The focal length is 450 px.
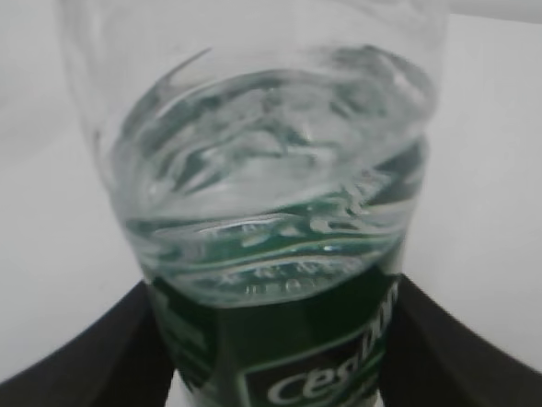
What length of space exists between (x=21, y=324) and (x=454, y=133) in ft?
0.697

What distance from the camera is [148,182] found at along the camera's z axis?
0.222m

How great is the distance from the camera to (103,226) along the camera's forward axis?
0.665 feet

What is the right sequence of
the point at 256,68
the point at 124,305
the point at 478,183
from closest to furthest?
the point at 124,305 < the point at 478,183 < the point at 256,68

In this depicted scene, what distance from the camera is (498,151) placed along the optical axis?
219mm

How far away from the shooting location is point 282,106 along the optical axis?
279mm

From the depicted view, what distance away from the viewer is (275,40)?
0.349 m

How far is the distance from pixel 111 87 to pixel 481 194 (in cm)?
24.2

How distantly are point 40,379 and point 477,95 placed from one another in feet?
0.856

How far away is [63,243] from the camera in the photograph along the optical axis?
19.7 centimetres

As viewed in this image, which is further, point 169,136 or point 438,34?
point 438,34

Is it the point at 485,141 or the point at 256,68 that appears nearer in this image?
the point at 485,141

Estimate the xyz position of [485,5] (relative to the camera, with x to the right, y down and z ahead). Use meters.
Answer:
(0.174, -0.160, 0.363)

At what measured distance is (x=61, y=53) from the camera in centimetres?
36.1

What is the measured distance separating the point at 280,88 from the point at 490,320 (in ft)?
0.641

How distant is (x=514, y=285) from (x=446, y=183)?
5.9 cm

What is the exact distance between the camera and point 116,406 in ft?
0.237

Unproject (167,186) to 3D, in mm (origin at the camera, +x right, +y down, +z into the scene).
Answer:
(-50, -8, 219)

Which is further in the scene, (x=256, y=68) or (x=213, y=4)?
(x=213, y=4)

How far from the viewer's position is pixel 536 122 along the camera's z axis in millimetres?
235

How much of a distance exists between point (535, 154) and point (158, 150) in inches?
7.43

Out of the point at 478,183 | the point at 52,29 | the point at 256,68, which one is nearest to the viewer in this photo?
the point at 478,183

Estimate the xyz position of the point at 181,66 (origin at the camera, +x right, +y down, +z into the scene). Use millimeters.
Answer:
(-65, -99, 326)
